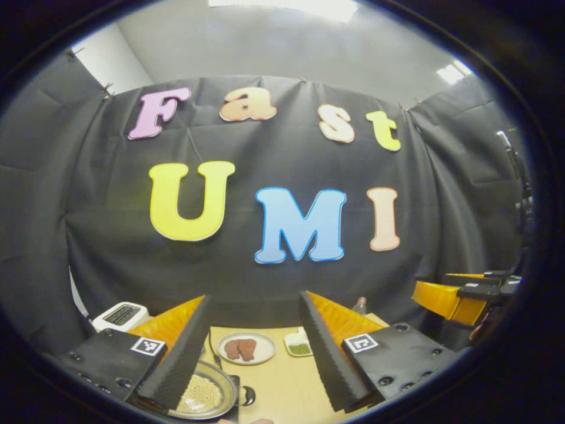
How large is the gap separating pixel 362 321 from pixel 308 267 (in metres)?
0.68

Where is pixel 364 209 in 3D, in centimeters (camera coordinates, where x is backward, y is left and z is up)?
(-80.7, -37.6, 1.2)

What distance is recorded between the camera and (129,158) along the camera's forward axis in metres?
0.61

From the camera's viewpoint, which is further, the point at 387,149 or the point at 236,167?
the point at 387,149

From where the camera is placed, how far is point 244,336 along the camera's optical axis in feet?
1.97

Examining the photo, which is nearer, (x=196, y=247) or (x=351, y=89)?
(x=196, y=247)

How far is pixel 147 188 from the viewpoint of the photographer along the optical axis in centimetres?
62.5

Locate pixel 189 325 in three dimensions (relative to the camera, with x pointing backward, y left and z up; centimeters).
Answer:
(-8.5, 5.3, -8.0)

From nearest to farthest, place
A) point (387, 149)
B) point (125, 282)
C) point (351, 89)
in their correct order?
point (125, 282), point (387, 149), point (351, 89)

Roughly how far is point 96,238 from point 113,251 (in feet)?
0.43

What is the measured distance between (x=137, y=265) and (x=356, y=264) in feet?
3.20

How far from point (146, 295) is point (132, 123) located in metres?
0.96

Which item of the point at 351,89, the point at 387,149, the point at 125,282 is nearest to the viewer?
the point at 125,282

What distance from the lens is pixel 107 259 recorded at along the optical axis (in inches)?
21.61

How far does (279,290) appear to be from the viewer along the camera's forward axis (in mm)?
721

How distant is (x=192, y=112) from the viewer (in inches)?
27.70

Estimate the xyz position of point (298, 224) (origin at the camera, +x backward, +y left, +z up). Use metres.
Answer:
(-0.743, -0.063, -0.057)

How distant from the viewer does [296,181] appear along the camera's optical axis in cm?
76.2

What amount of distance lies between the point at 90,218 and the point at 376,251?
1.40 meters

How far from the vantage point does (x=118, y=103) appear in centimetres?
59.1

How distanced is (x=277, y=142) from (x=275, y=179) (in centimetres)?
19.0

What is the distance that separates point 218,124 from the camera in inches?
28.50
